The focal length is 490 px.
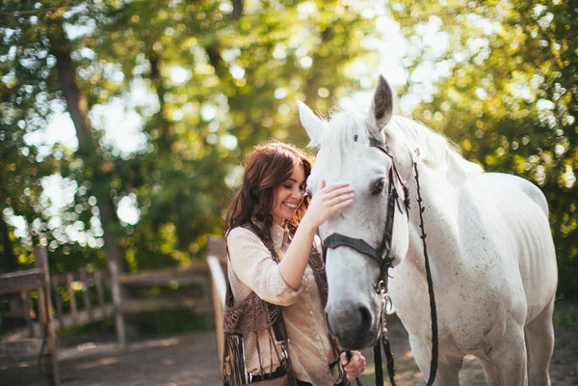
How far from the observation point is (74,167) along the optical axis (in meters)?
9.00

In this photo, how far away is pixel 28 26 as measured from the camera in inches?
215

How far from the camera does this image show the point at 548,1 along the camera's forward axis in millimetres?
3846

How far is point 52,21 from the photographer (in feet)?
24.0

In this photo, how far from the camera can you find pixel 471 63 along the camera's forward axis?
16.7ft

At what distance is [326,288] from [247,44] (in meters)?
8.53

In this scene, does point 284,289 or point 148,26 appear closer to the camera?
point 284,289

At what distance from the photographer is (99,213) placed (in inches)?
369

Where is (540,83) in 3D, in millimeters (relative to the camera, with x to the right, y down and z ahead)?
(2192, -952, 4301)

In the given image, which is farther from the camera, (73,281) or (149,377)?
(73,281)

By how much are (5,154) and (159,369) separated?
4.27 meters

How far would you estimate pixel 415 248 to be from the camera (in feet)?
7.00

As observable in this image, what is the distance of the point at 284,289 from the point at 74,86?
8.85 metres

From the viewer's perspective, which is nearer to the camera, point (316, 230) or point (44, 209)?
point (316, 230)

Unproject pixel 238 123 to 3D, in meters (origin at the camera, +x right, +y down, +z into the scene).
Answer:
(-0.99, -1.36, 9.66)

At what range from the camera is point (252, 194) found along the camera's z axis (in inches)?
81.4

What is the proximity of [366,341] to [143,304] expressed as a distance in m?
8.53

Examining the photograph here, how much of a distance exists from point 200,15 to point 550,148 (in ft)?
22.0

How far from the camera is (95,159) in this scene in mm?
8953

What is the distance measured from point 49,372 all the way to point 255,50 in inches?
274

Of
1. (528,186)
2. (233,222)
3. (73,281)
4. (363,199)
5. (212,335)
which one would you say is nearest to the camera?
(363,199)

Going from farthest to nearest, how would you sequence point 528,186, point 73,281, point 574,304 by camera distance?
point 73,281 → point 574,304 → point 528,186

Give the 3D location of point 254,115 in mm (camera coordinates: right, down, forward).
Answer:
(-661, -1499, 9555)
